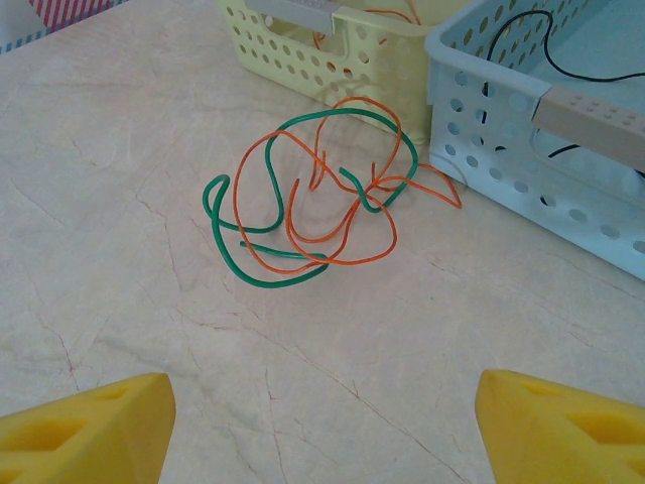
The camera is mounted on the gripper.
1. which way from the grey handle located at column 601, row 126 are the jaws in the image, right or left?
Left.
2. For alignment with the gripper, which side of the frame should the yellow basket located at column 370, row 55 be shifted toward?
Left.
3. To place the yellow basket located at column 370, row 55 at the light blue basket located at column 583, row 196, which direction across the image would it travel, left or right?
Right.
